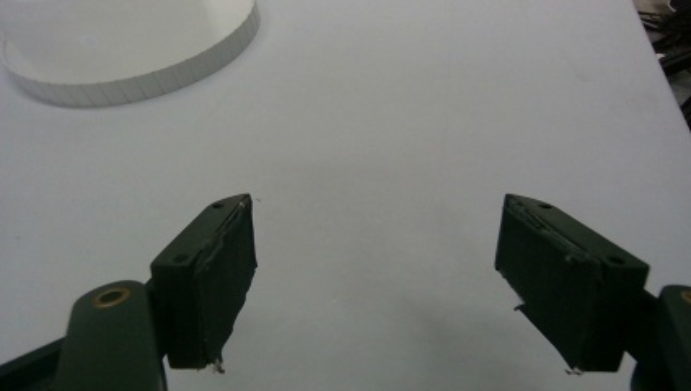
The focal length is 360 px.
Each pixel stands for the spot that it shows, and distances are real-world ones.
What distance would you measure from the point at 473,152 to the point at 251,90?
0.132 m

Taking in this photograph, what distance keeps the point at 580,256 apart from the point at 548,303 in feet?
0.048

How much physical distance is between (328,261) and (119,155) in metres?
0.127

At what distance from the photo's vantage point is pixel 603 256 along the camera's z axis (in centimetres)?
6.7

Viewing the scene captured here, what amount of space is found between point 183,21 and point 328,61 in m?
0.108

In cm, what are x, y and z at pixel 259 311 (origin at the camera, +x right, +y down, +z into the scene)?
(-3.2, 4.4, 13.3)

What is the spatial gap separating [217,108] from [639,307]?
0.663 ft

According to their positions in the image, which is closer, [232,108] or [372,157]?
[372,157]

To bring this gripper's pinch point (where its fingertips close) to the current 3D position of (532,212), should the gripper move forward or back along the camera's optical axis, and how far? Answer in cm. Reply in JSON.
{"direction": "back", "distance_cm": 2.7}

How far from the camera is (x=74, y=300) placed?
0.138 meters

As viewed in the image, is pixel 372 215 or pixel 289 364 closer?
pixel 289 364

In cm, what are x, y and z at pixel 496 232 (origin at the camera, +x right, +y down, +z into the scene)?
(6.4, 1.6, 15.0)

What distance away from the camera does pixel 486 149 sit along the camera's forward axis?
0.585 ft

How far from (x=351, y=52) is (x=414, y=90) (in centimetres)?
5.5

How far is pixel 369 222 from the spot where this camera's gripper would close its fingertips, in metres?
0.043

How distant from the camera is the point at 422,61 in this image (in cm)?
22.5

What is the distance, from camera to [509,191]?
6.38 inches

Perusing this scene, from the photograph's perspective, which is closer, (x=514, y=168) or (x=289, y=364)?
(x=289, y=364)

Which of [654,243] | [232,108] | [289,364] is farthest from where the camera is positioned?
[232,108]

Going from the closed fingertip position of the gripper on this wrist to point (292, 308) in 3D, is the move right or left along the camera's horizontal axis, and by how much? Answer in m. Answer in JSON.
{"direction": "left", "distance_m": 0.029}

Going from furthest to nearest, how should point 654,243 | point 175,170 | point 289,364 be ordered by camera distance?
point 175,170, point 654,243, point 289,364

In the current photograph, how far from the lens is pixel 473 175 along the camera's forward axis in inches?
6.65

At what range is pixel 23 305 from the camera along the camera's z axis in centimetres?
13.8

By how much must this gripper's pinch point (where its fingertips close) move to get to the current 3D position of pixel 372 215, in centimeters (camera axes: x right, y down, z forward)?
(0.3, 0.3, 4.5)

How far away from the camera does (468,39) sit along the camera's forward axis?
237 mm

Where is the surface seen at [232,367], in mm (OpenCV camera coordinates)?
(-39, 60, 122)

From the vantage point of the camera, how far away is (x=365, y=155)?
17.8 cm
